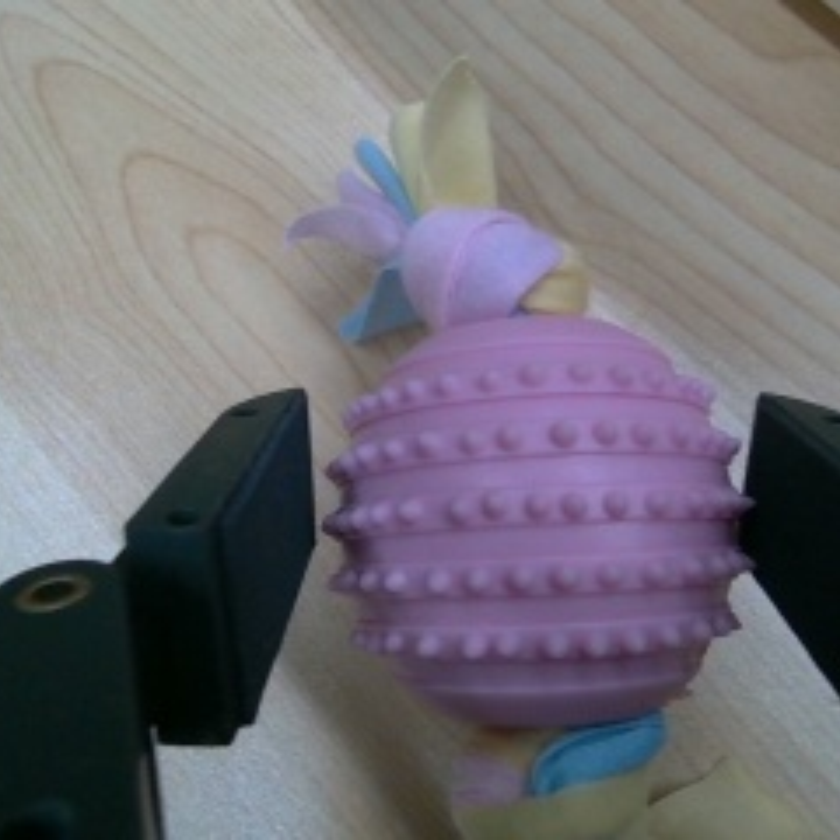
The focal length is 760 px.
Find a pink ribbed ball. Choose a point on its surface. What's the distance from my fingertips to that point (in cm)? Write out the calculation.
Where the fingertips would meet: at (524, 464), depth ≈ 11.2 cm
Pink ribbed ball: at (540, 512), depth ≈ 7.4 cm
Forward = object depth - fingertip depth = 7.4 - 11.2 = -3.8 cm
Right of the fingertips ≈ -0.1 cm
Down from the fingertips ≈ 0.3 cm
Distance = sqrt(forward^2 + right^2 + down^2) = sqrt((-3.8)^2 + (-0.1)^2 + 0.3^2) = 3.8 cm
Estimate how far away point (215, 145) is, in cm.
15.2
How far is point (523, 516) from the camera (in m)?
0.07
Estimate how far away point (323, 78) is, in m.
0.16
